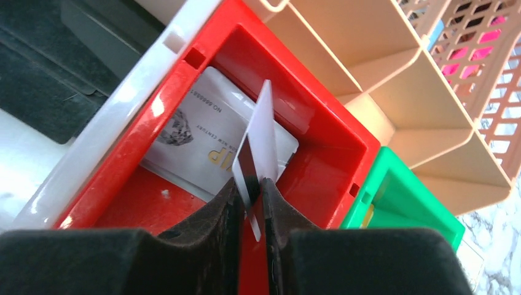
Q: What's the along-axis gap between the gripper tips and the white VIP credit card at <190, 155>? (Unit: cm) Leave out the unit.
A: 2.8
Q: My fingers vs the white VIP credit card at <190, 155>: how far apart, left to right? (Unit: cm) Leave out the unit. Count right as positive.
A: -4.1
